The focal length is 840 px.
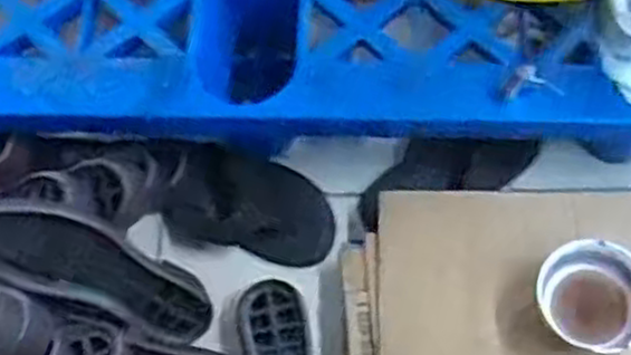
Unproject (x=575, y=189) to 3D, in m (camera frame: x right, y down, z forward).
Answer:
(0.306, 0.013, 0.972)

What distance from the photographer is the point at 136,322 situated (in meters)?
0.860

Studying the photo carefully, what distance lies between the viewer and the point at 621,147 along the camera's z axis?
0.962 meters

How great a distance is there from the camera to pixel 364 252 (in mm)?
919

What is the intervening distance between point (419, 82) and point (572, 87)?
0.159m

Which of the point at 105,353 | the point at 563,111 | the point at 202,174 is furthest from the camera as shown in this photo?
the point at 202,174

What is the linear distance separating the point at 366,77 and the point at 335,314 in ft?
0.875

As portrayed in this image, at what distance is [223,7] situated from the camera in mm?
989

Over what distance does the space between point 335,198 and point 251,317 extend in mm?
178

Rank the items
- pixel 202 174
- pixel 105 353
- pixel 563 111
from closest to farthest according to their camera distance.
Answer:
pixel 105 353 → pixel 563 111 → pixel 202 174

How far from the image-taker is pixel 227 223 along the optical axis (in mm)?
945

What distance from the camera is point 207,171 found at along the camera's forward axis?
0.959 metres

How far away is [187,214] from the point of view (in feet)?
3.090

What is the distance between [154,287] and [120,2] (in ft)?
1.066

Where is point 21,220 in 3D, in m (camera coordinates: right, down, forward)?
(-0.270, 0.040, 0.802)

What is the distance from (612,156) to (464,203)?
0.200 meters

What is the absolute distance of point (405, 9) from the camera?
36.97 inches

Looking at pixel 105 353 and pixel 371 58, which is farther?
pixel 371 58

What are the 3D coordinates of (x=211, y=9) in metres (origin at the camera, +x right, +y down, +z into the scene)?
(-0.118, -0.193, 0.989)

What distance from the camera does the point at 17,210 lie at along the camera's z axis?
0.792 meters

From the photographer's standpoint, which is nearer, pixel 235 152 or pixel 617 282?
pixel 617 282

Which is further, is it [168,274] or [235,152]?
[235,152]

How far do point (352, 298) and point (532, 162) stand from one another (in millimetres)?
280
